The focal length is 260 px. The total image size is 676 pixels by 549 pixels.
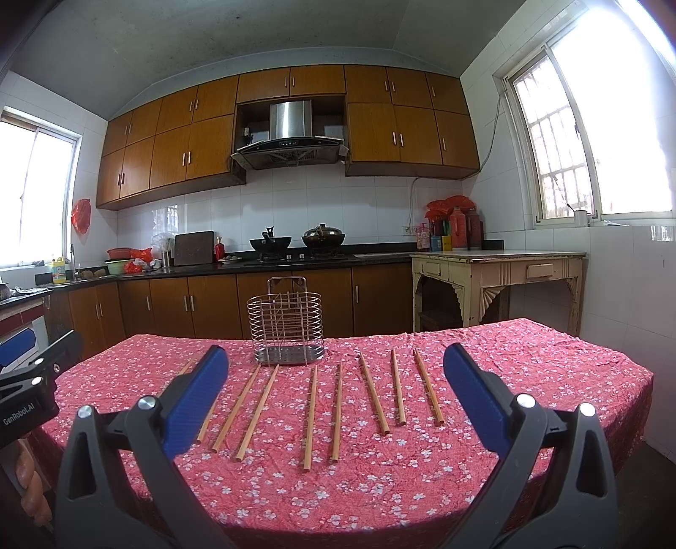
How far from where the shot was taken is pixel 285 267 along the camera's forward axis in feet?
5.341

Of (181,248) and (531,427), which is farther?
(181,248)

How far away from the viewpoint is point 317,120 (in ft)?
6.873

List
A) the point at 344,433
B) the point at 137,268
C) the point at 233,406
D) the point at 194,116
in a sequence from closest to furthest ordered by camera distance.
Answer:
the point at 344,433
the point at 233,406
the point at 194,116
the point at 137,268

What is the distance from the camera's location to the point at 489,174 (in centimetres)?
173.4

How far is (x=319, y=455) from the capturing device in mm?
242

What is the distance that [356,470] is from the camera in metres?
0.217

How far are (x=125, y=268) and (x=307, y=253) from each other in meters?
1.719

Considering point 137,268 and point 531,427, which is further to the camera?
point 137,268

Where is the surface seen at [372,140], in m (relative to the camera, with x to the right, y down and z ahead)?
(0.262, -1.025, 1.773)

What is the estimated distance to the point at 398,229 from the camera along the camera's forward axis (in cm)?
222.6

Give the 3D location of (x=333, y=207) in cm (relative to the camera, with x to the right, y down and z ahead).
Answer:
(-3.0, -58.2, 218.0)

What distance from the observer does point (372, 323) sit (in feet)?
5.598

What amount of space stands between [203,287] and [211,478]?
1635 millimetres

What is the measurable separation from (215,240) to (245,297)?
0.833 metres

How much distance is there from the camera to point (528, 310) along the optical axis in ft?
4.745

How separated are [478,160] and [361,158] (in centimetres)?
103.5

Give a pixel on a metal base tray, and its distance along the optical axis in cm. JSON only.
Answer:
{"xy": [289, 354], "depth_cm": 49.6}
